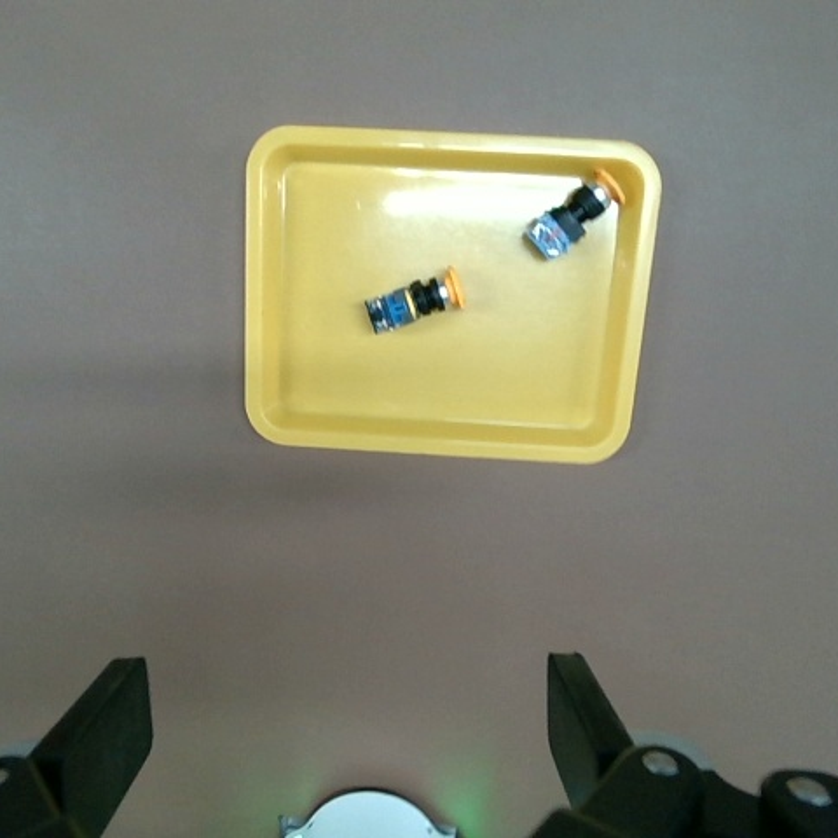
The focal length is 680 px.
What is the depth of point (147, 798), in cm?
72.2
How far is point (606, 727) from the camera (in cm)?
11.6
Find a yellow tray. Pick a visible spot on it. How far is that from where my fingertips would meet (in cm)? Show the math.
Where the fingertips would meet: at (349, 667), depth: about 16.4 cm
Yellow tray: at (267, 295), depth: about 57.8 cm
Forward = object depth - fingertip depth = 57.8 - 16.4 = 41.4 cm
Right of the fingertips: about -9.7 cm
Down from the fingertips: about -16.7 cm
Straight-line distance = sqrt(forward^2 + right^2 + down^2) = sqrt(41.4^2 + (-9.7)^2 + (-16.7)^2) = 45.7 cm
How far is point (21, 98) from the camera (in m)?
0.57
